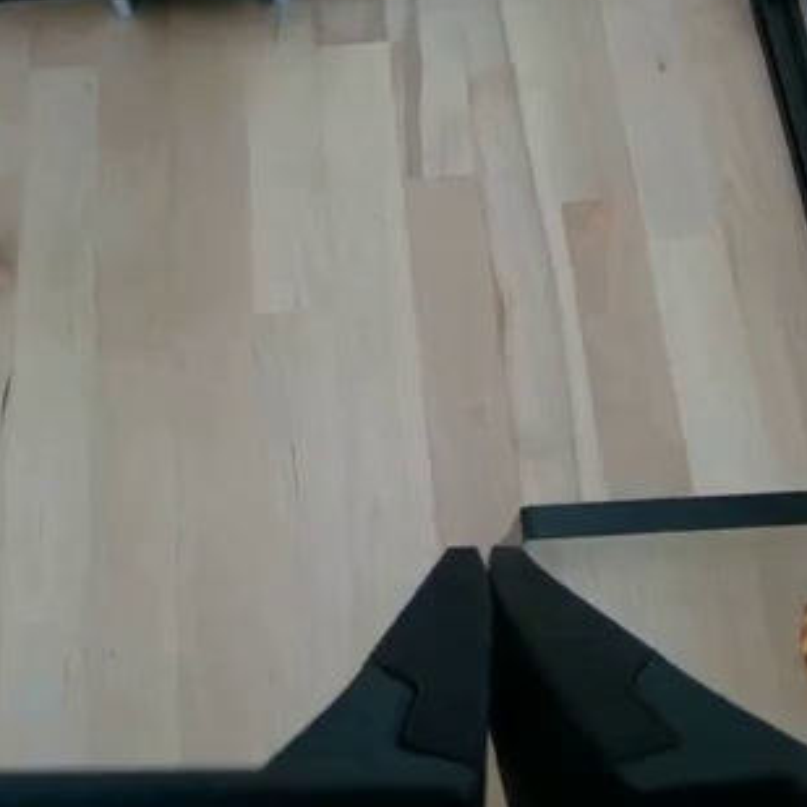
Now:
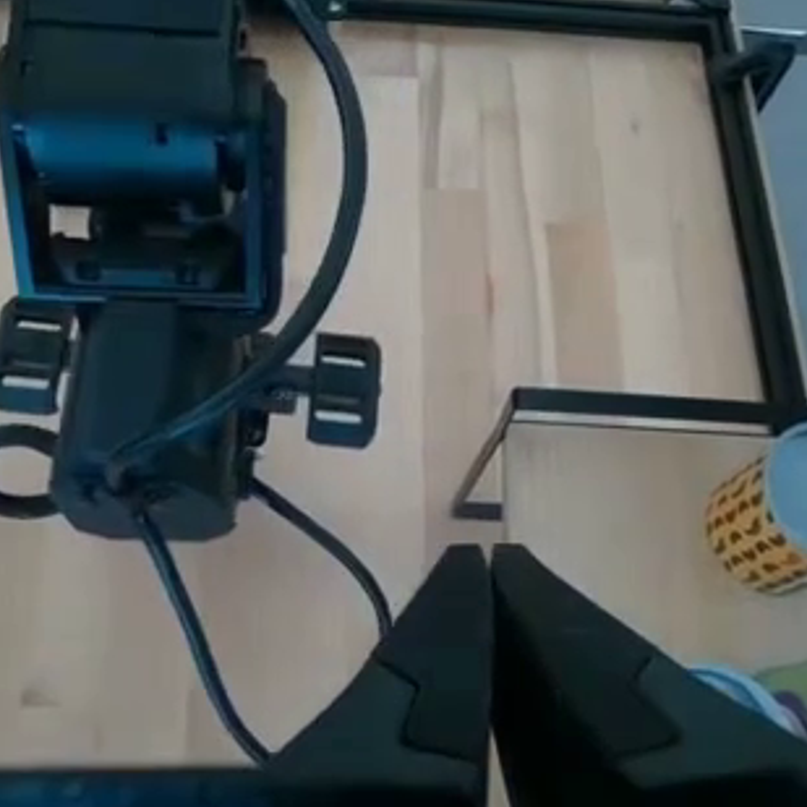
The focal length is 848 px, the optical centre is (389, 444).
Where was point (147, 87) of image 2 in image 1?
moved
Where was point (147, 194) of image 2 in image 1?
moved
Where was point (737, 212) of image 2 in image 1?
[800, 160]
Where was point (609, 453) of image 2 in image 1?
[662, 562]
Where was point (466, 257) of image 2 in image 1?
[466, 261]
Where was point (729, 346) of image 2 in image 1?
[804, 335]
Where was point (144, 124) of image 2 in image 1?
moved
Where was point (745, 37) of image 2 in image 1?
out of view
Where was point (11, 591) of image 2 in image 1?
out of view
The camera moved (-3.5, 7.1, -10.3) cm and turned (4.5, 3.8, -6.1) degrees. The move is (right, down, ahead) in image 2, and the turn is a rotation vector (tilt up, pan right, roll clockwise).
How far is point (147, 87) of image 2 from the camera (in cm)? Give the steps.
Match in image 1: it moved, so can't triangulate
Estimated depth ≈ 23.0 cm
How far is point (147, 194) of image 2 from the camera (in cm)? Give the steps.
Match in image 1: it moved, so can't triangulate
Estimated depth ≈ 24.9 cm
